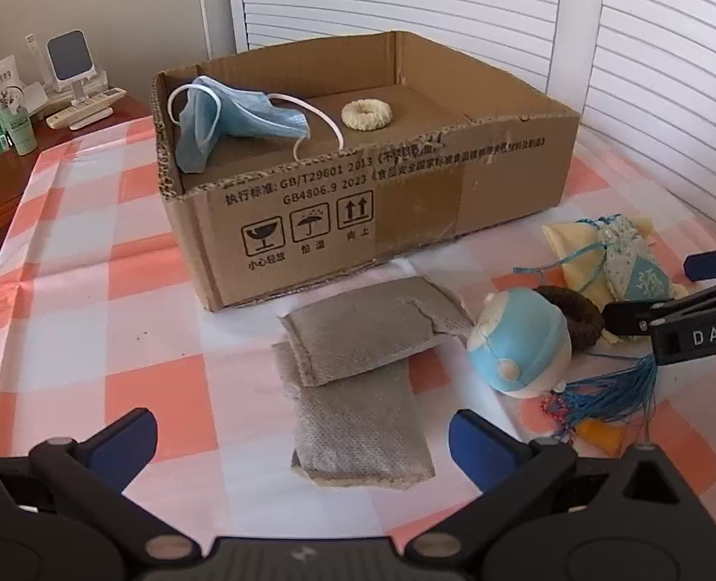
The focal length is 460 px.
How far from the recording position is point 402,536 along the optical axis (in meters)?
0.158

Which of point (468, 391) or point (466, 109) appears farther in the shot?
point (466, 109)

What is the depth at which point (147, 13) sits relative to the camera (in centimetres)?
77.4

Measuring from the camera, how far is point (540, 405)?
19.9 centimetres

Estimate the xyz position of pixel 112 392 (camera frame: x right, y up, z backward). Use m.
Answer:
(-0.123, -0.052, -0.202)

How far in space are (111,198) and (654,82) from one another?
547 millimetres

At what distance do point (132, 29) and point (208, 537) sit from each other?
99.8cm

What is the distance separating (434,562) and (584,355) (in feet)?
0.651

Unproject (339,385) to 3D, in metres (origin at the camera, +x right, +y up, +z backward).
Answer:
(-0.007, -0.039, -0.182)

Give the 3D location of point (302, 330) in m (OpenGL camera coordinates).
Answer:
(-0.025, -0.018, -0.208)

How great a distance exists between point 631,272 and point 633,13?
0.335m

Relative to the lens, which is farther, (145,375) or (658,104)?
(658,104)

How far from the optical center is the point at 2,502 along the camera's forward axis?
0.173 feet

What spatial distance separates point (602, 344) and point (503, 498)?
0.190 meters

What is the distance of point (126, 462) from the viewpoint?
0.108 m

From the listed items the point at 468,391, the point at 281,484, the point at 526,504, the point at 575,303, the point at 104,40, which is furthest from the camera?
the point at 104,40

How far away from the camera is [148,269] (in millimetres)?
264

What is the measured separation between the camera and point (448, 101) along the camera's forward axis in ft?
1.295

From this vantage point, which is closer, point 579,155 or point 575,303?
point 575,303

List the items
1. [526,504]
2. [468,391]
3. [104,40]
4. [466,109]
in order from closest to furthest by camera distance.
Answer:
[526,504], [468,391], [466,109], [104,40]

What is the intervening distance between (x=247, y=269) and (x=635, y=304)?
0.670 feet

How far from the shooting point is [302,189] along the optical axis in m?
0.208

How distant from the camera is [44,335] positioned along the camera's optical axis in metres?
0.223
